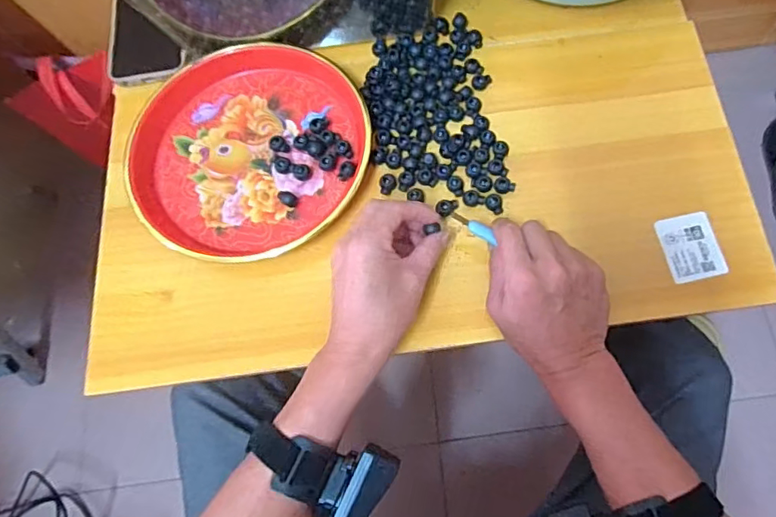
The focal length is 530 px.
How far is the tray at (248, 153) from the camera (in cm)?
51.1
